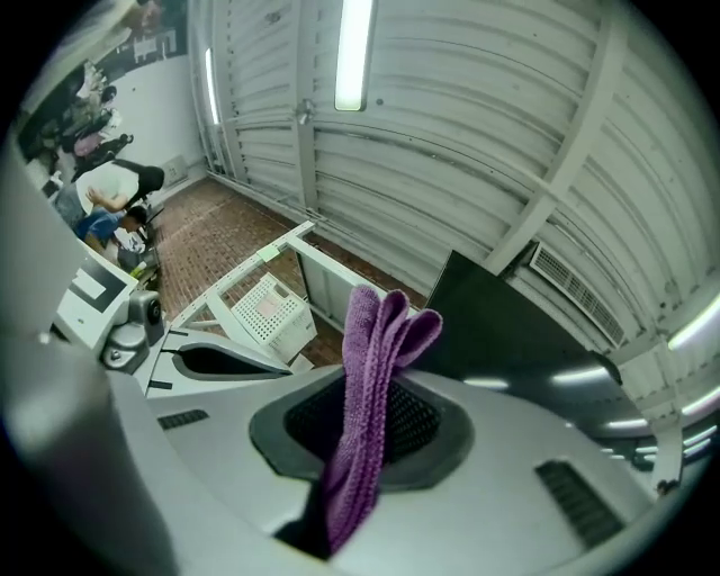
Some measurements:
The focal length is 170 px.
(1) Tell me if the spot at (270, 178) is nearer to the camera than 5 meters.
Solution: yes
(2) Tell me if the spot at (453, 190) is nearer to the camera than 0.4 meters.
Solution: no
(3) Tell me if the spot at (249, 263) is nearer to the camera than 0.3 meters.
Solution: no
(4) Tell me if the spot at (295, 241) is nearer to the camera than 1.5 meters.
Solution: yes
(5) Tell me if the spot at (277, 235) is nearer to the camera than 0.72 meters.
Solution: no
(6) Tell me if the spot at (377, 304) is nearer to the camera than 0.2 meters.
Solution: yes
